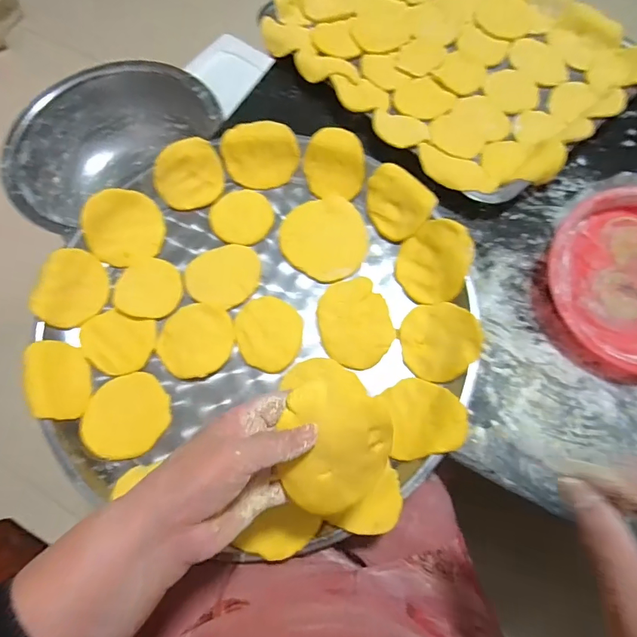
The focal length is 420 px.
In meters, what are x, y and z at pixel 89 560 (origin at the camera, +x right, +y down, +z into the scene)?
(-0.121, 0.128, 0.219)

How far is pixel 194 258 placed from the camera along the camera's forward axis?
0.48m

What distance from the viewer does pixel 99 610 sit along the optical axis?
0.700 feet

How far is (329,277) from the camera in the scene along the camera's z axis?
467 mm

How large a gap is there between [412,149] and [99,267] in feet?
1.26

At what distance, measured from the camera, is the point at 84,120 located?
749mm

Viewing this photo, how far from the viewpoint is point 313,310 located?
452mm

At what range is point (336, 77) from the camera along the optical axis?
0.54 m

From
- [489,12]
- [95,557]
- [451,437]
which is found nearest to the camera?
[95,557]

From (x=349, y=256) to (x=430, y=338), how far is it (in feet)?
0.42

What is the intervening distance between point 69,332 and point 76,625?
306 millimetres

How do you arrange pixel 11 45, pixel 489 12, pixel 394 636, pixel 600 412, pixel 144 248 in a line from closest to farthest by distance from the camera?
pixel 394 636 < pixel 600 412 < pixel 144 248 < pixel 489 12 < pixel 11 45

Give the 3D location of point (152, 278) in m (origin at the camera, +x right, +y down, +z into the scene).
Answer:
(-0.186, -0.044, 0.470)

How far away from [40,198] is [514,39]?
29.89 inches

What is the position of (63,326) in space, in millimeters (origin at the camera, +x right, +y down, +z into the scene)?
(-267, 9, 440)

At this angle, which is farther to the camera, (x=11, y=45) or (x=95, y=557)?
(x=11, y=45)

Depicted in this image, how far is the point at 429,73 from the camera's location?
571 mm

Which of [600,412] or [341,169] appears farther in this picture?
[341,169]

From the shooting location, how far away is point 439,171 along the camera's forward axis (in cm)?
48.0

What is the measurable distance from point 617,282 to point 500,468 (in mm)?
233

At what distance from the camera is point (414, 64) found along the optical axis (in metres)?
0.58

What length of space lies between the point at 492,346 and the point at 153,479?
13.75 inches

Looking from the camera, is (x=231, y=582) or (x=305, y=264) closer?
(x=231, y=582)
